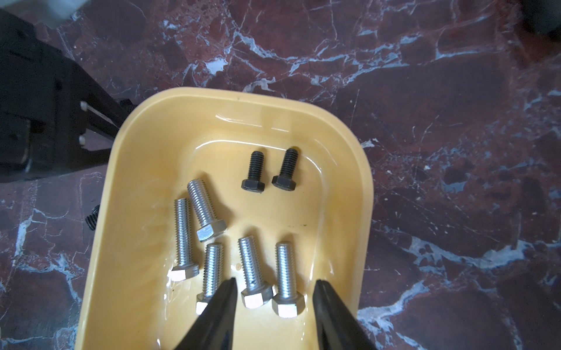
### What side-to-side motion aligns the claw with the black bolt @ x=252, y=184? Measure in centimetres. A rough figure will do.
2 cm to the left

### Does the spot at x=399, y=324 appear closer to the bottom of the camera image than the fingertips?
yep

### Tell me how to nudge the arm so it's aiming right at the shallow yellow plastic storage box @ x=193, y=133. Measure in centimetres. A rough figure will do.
7 cm to the left and 4 cm up

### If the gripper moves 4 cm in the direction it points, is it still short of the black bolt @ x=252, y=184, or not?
yep

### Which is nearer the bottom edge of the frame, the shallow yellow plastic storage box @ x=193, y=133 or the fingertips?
the fingertips

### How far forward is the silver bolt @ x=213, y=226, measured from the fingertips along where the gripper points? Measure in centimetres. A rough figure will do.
6 cm

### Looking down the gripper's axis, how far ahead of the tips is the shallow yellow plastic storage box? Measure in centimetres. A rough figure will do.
11 cm

